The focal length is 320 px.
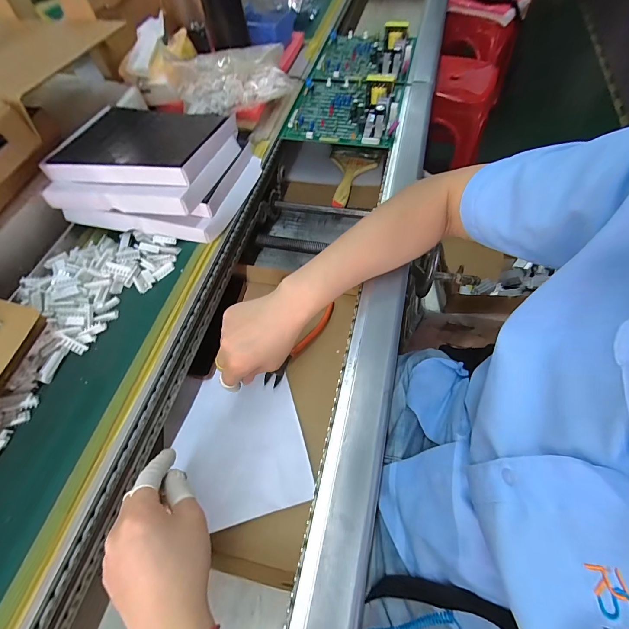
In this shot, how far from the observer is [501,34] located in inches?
59.42

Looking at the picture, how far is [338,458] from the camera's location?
27.6cm

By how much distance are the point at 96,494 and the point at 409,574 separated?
13.45 inches

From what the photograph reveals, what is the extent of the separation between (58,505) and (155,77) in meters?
0.613

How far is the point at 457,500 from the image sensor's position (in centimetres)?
32.8

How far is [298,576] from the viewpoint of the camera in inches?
9.78

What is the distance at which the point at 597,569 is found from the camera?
6.92 inches

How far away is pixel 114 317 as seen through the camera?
37.1 centimetres

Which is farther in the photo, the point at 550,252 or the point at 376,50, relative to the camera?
the point at 376,50

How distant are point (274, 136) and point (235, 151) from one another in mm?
110

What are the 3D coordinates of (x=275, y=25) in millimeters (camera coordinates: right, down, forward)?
(-74, -551, 603)

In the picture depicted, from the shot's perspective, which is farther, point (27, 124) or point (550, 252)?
point (27, 124)

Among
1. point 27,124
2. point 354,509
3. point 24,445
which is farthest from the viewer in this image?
point 27,124

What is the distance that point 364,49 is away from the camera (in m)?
0.660

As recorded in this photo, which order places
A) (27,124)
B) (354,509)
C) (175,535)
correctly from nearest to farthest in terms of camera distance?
(175,535) → (354,509) → (27,124)

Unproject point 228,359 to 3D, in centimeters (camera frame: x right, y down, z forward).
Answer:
(-8.5, 4.5, 31.5)

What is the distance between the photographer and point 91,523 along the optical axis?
0.918ft

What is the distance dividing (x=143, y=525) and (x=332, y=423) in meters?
0.165

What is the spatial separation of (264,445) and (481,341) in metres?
0.532

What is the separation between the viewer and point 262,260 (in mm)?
549

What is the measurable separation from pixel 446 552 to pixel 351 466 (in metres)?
0.166

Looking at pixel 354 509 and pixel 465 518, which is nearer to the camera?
pixel 354 509

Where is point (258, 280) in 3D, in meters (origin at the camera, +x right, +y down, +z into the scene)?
(-0.089, -0.054, 0.509)
